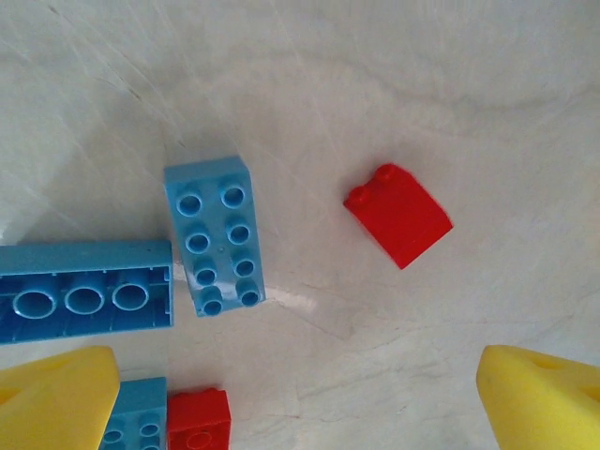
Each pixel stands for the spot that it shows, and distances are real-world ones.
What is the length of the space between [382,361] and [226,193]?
17.1 centimetres

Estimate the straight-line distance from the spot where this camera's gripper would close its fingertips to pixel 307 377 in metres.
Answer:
0.15

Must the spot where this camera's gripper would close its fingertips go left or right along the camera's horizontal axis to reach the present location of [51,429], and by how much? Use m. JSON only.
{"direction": "left", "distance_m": 0.047}

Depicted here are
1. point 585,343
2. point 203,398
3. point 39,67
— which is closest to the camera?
point 39,67

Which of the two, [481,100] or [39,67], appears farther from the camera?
[481,100]

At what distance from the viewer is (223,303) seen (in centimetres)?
16.1

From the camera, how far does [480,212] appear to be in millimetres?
213

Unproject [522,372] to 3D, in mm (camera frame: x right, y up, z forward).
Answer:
(48, -31, 76)

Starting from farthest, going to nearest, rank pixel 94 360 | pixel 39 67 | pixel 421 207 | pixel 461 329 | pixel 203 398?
pixel 461 329 → pixel 203 398 → pixel 421 207 → pixel 39 67 → pixel 94 360

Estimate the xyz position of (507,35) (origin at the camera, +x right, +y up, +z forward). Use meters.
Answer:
(0.099, 0.089, 0.169)

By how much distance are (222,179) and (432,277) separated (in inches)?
5.91

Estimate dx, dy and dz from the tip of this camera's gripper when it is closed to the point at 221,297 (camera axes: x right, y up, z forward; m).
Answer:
(-0.032, 0.005, 0.064)

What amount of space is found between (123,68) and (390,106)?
110 mm

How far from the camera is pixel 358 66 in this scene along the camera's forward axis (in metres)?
0.15

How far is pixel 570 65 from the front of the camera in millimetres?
188

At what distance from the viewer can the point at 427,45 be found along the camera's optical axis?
15.9 centimetres

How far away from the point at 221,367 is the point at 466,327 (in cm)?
17.1

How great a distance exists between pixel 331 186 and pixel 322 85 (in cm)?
4.6

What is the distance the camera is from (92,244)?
14.5cm

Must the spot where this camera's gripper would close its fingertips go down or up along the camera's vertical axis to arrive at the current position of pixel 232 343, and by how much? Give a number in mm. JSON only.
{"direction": "down", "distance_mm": 28}

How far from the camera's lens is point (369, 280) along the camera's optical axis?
209 millimetres

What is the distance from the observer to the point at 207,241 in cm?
14.1

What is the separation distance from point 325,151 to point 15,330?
0.14 meters

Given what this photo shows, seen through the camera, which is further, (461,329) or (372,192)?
(461,329)

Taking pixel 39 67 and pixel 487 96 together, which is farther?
pixel 487 96

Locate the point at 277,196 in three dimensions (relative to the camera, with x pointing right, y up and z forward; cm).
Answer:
(-0.8, 1.4, 16.8)

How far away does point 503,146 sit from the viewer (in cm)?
19.7
